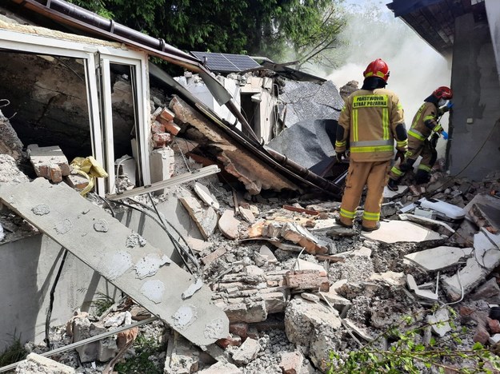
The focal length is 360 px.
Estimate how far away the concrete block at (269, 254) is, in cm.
410.2
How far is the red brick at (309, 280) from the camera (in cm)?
313.9
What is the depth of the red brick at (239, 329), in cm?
282.2
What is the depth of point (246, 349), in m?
2.662
